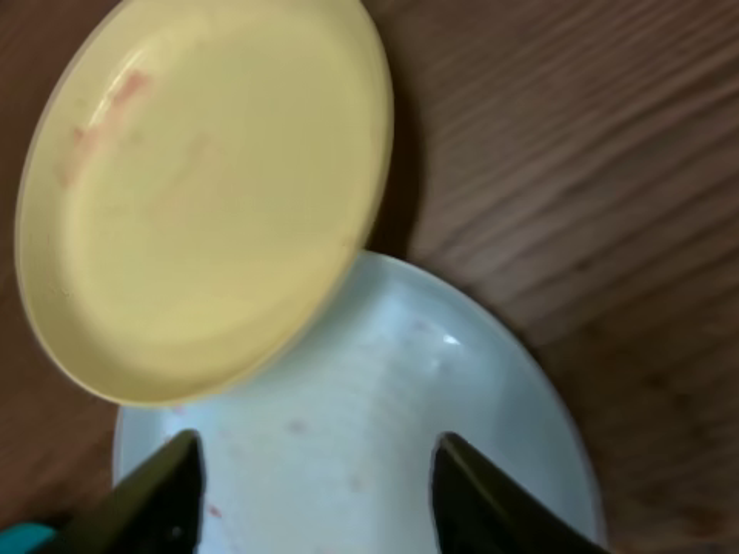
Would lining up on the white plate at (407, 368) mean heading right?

yes

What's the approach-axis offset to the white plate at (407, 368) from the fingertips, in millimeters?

about 78 mm

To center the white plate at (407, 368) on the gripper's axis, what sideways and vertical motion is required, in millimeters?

right: 32 mm, down: 34 mm

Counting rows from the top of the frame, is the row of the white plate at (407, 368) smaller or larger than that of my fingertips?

smaller

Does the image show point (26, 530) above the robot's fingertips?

no

